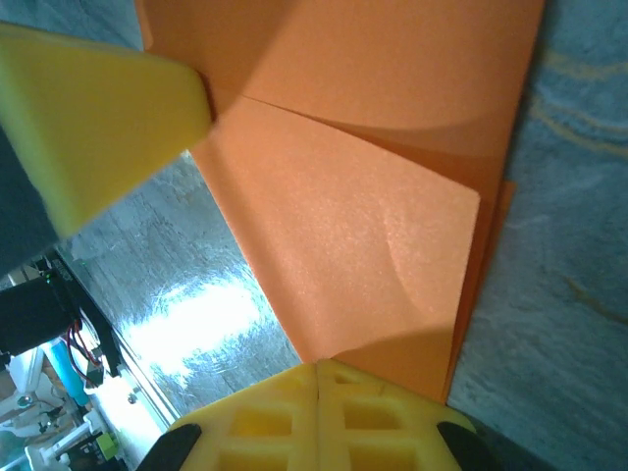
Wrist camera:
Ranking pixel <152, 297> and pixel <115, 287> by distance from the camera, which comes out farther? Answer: pixel <115, 287>
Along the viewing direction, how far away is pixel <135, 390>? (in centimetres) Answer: 33cm
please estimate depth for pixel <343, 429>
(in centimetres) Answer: 6cm
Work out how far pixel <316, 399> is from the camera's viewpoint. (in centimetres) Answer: 7cm
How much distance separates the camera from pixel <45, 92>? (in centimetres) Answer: 6cm
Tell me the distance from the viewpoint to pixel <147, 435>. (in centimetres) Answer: 37cm
